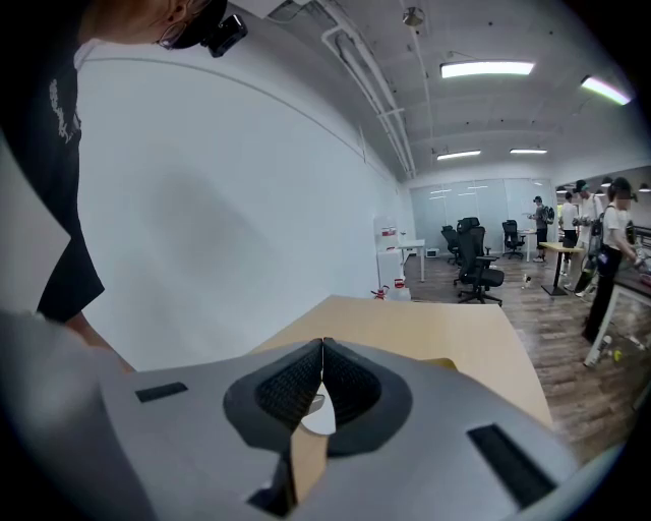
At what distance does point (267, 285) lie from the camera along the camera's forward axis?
654 mm

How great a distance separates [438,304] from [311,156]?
1176mm

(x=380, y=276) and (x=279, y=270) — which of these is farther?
(x=380, y=276)

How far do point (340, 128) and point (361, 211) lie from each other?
88.3 cm

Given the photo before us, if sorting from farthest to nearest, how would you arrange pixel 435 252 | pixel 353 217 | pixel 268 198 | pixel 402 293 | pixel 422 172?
1. pixel 435 252
2. pixel 422 172
3. pixel 402 293
4. pixel 353 217
5. pixel 268 198

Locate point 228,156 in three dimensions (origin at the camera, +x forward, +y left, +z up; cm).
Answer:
(48.6, 39.4, 42.0)

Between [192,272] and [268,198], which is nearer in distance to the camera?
[192,272]

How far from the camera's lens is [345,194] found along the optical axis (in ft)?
4.18

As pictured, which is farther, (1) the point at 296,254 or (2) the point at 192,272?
(1) the point at 296,254

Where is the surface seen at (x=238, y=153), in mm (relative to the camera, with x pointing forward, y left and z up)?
(520, 371, 455)

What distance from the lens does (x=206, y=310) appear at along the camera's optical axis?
17.38 inches

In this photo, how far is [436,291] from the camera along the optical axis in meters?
2.11

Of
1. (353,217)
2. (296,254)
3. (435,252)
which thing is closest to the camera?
(296,254)

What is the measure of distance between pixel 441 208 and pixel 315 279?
4.46 metres

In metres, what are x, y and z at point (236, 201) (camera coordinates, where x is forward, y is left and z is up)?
(0.536, 0.354, 0.231)

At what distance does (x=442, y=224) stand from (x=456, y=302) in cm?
295.3

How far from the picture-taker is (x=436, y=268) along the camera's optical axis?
3.17 metres

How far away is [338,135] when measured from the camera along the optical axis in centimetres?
121.0

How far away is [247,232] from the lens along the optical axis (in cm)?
58.1

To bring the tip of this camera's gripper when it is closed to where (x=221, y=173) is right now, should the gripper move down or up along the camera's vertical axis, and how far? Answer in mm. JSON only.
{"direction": "up", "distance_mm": 386}

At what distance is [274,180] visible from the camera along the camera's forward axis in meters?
0.68

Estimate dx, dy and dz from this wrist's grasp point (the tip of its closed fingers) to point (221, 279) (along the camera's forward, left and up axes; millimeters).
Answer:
(385, 374, -17)

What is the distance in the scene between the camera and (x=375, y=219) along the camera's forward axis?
72.21 inches

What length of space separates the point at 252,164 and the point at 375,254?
1.66m

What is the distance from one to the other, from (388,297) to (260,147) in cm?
169.4

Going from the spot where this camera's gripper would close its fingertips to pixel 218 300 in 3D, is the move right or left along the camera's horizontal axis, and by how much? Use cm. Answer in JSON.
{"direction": "left", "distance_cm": 38.2}

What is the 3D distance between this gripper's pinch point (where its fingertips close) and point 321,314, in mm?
748
